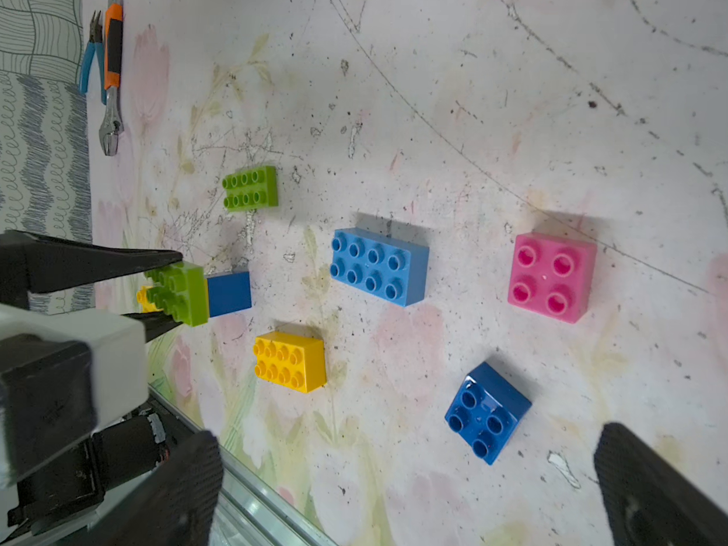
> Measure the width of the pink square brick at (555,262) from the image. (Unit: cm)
3.4 cm.
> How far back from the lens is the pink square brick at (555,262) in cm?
17.1 cm.
